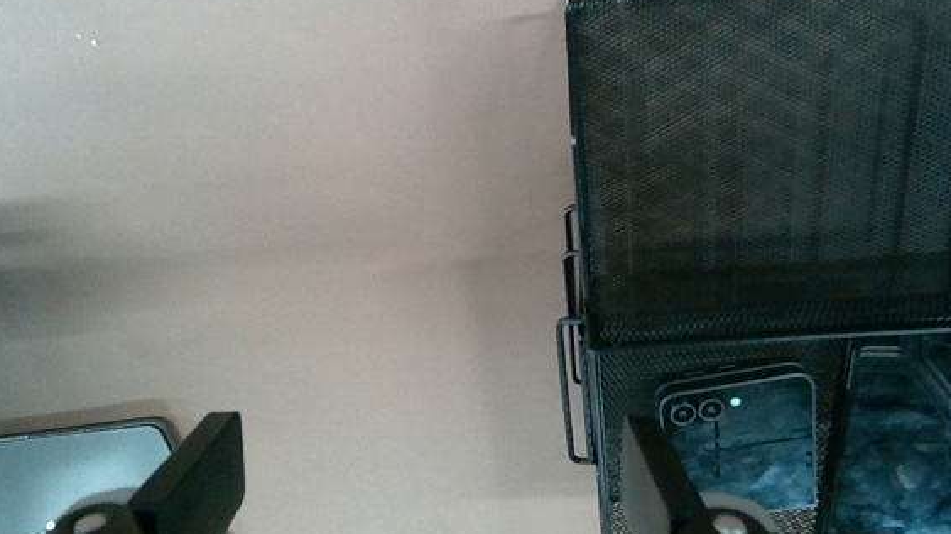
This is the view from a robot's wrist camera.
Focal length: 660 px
the long black phone at 918,455 target offset from fingertips (cm; positive means left and up and forward) ... (-21.9, -8.0, 13.3)
fingertip-to-small black phone at 740,421 distance (cm) ... 20.0
